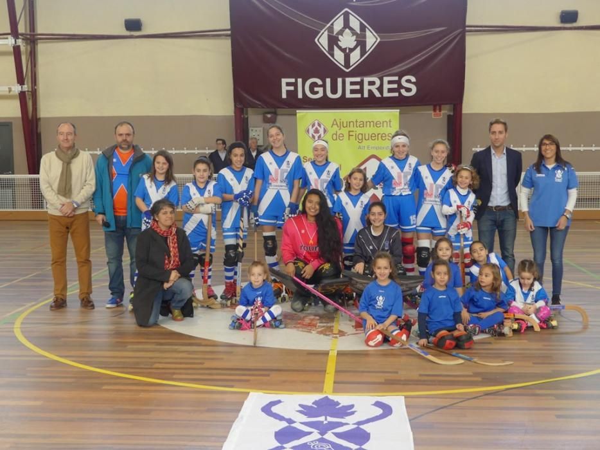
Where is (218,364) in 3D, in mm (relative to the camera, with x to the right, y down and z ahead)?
(-540, 921, 4977)

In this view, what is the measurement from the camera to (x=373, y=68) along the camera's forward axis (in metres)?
13.5

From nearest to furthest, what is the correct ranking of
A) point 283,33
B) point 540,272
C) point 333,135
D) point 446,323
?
point 446,323, point 540,272, point 333,135, point 283,33

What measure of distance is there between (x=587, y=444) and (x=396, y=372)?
142 centimetres

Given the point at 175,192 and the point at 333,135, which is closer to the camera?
the point at 175,192

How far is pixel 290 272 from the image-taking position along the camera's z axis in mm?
6512

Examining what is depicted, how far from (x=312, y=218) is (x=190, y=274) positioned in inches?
45.9

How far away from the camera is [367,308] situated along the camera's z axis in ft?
18.5

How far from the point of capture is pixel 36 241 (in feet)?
37.8

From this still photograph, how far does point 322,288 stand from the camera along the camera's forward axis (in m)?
6.41

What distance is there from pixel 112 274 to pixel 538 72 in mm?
9709

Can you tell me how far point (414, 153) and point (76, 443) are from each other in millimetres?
11223

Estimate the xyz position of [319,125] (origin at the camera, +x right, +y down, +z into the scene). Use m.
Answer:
(0.29, -1.50, 11.36)

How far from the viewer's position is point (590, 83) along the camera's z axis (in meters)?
13.6

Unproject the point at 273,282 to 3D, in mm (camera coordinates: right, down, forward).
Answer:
(-247, 545, 7156)

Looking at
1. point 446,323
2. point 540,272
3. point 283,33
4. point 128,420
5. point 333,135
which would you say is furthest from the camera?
point 283,33

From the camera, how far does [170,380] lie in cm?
464

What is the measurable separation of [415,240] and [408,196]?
12.1ft

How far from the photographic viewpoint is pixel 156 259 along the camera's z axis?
239 inches

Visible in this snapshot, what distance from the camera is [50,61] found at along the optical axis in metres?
14.4

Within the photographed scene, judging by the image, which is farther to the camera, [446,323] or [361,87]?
[361,87]

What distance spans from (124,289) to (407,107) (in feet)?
27.1

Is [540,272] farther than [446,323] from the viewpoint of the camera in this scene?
Yes
